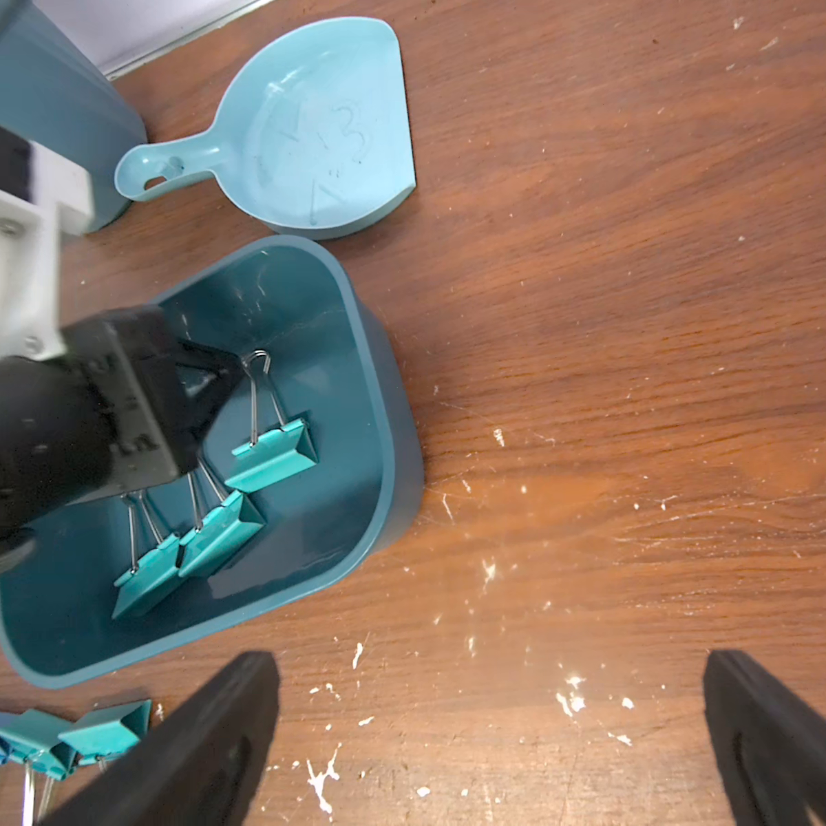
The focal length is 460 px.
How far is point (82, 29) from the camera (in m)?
0.38
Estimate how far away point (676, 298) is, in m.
0.25
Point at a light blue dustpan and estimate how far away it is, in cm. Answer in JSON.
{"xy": [305, 147], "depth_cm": 32.6}
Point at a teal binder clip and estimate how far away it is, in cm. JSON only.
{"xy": [108, 732], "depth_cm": 28.2}
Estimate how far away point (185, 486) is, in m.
0.31
